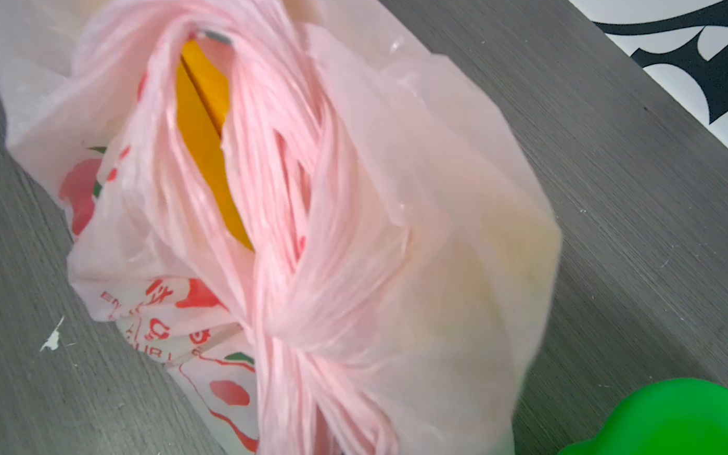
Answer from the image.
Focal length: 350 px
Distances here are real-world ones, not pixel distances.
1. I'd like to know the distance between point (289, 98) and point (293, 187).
1.8 cm
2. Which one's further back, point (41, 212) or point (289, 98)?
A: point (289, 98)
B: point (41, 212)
B
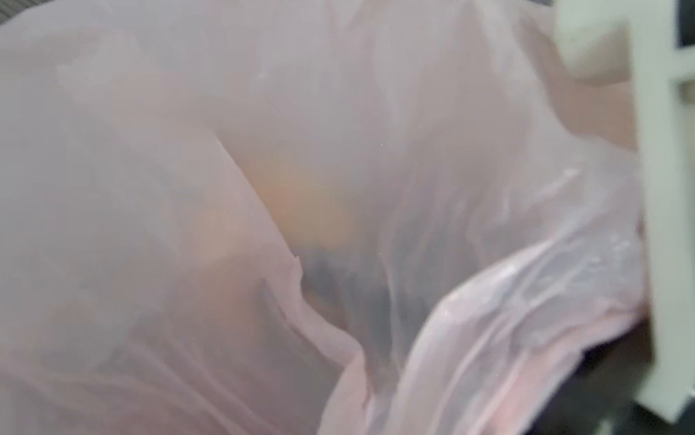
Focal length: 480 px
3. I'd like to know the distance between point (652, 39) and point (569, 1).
1.6 cm
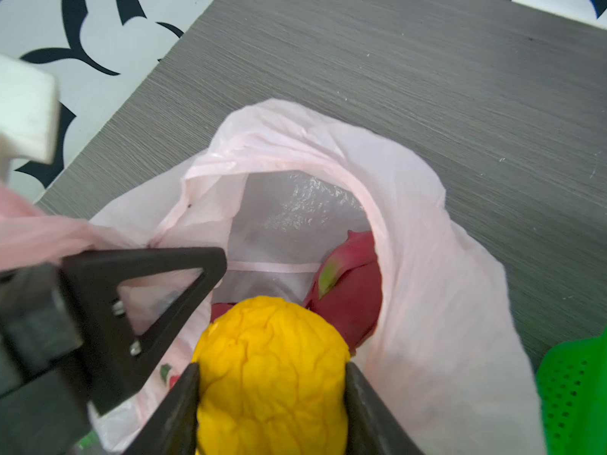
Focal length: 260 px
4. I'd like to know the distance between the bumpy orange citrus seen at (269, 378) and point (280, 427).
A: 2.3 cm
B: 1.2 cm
B
